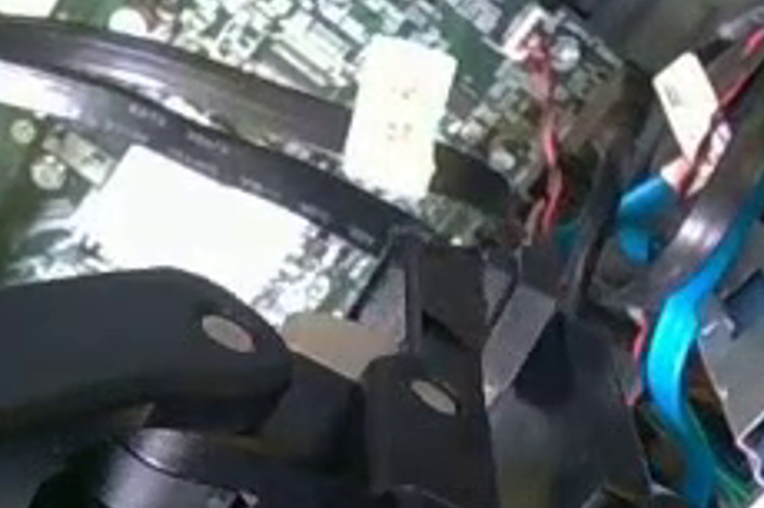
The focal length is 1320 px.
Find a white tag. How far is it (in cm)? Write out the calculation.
Location: (406, 81)
Opposite edges: (355, 107), (439, 127)
Size in the image = √((439 − 355)² + (127 − 107)²) = 86 px
Actual size ≈ 1.2 cm
Depth = focal length × actual size ÷ size in the image = 1320 × 1.2 ÷ 86 = 18.4 cm
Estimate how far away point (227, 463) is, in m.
0.101
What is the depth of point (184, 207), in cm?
31.8
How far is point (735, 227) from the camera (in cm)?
23.3
